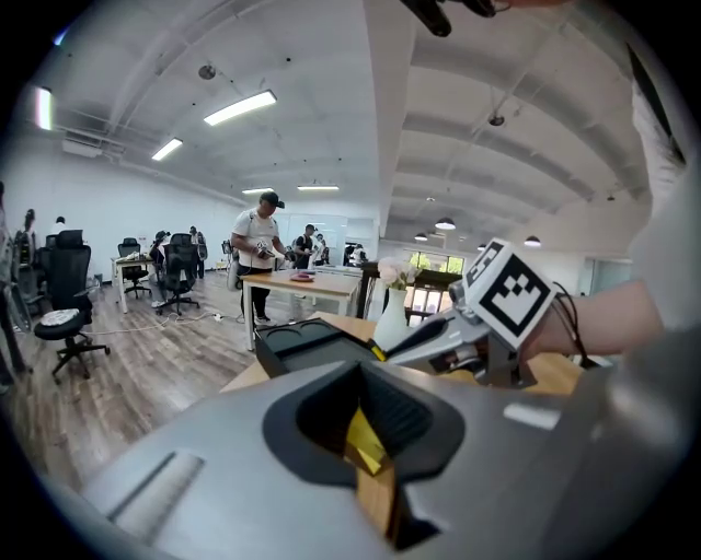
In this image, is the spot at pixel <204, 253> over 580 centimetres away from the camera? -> No.
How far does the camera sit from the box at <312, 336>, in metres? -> 0.390 metres.
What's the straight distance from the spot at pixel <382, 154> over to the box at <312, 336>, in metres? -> 1.873 metres.
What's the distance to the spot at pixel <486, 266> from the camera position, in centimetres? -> 13.6 centimetres.
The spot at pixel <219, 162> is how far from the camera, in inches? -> 141.3 inches.
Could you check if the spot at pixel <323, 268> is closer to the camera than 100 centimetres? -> No.
